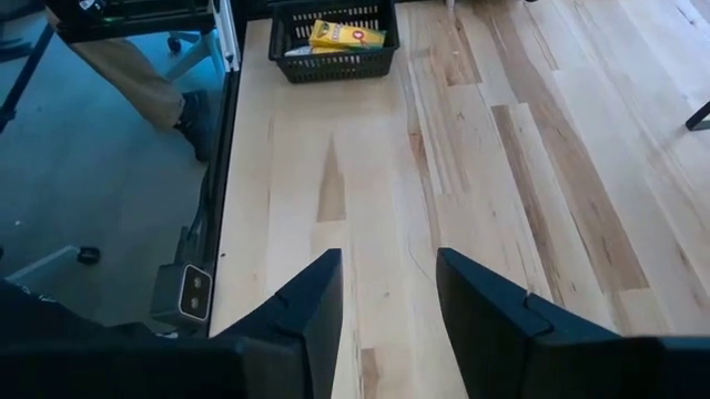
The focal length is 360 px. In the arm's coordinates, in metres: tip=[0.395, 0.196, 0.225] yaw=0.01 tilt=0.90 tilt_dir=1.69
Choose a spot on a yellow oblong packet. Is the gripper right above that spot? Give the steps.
Yellow oblong packet: at (331, 34)
Where the gripper would land: (411, 357)
Gap right in the picture ≈ -0.076 m
Gap up in the picture ≈ 0.382 m
Picture right, in the arm's axes = (cos(yaw), sin(yaw)) = (cos(0.01), sin(0.01)) = (1.000, 0.010)
Picture up, in the arm's axes = (-sin(yaw), cos(yaw)) = (-0.010, 1.000)
Move = gap right * picture right + gap up * picture up = -0.076 * (1.000, 0.010) + 0.382 * (-0.010, 1.000) = (-0.080, 0.381) m
Goal = tip + move = (0.395, 0.196) + (-0.080, 0.381) = (0.315, 0.577) m
Distance to move = sqrt((-0.080)^2 + 0.381^2) = 0.389 m
Lined up (within 0.02 m)? 0.389 >= 0.02, so no
